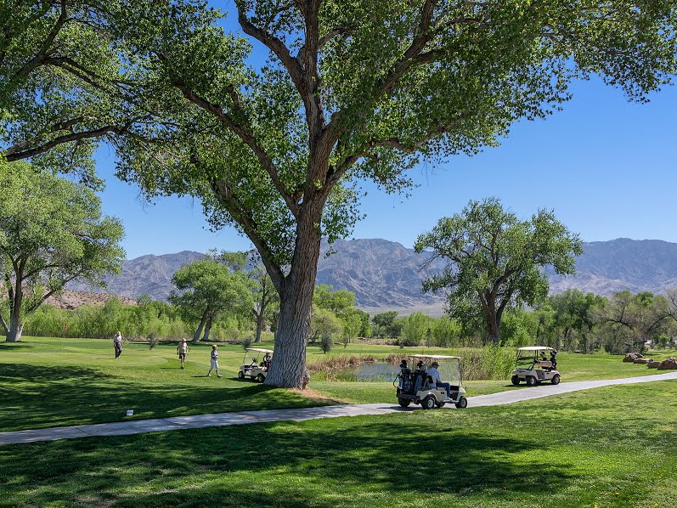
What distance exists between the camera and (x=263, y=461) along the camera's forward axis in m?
10.4

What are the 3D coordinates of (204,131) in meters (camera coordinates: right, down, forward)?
(-5.45, -4.98, 21.81)

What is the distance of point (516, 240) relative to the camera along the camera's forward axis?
50859 millimetres

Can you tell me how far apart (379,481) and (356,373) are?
116ft

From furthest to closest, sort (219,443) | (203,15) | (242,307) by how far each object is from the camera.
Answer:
(242,307) → (203,15) → (219,443)

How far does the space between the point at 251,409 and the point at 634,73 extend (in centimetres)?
1625

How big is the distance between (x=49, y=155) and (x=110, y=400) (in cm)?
1245

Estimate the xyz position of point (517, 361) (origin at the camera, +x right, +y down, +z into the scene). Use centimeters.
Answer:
(1500, 904, 4681)

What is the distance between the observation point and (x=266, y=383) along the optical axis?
67.2ft

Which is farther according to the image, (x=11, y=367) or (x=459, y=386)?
(x=11, y=367)

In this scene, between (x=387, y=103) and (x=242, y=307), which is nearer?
(x=387, y=103)

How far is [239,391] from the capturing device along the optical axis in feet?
66.8

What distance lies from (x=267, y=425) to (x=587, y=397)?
15429mm

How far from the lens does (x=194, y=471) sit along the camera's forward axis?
9246mm

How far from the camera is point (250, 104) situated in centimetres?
2097

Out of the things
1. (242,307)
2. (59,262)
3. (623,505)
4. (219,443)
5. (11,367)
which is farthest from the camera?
(242,307)

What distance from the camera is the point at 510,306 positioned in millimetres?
54842

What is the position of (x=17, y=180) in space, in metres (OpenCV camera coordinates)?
(-19.02, -4.35, 31.16)

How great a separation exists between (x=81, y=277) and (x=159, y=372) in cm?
2281

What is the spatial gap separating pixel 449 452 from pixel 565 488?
3.33 metres

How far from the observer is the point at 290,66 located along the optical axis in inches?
779

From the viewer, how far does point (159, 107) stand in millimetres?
21407

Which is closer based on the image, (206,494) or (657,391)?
(206,494)
